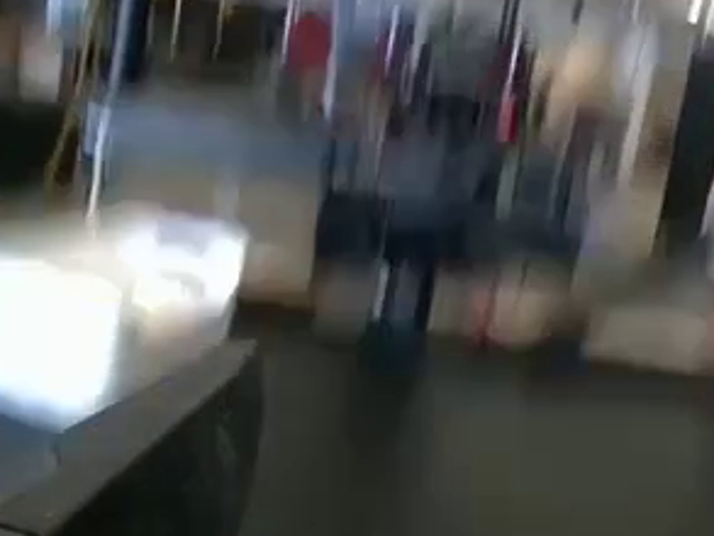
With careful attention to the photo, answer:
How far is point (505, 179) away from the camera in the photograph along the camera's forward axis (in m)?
0.594

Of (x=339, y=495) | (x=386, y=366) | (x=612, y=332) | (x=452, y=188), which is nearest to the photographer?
(x=339, y=495)

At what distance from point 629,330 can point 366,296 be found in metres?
0.292

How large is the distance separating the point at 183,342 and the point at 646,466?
0.363 m

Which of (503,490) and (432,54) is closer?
(503,490)

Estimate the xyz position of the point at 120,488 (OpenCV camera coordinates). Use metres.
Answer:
(-0.021, 0.019, 0.073)

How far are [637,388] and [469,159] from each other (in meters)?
0.312

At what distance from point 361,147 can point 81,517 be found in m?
0.536

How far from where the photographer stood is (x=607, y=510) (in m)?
0.520

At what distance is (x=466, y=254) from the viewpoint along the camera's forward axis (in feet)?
2.496

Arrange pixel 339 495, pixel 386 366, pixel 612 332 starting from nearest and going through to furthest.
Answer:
pixel 339 495 → pixel 386 366 → pixel 612 332

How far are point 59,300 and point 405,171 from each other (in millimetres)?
249

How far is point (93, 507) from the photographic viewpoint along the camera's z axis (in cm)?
6.9

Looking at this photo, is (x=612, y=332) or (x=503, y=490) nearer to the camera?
(x=503, y=490)

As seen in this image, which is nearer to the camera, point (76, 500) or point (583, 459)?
point (76, 500)

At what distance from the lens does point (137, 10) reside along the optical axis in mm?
1141

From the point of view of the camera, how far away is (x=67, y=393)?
1.803 feet

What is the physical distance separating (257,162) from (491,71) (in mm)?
572

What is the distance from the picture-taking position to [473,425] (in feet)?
2.020

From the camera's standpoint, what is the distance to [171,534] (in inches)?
3.21

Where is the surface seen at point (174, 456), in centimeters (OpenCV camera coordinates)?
(-1.8, 1.9, 8.1)

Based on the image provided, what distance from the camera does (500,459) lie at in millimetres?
569

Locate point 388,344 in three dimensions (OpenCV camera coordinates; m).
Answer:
(0.032, 0.072, 0.753)
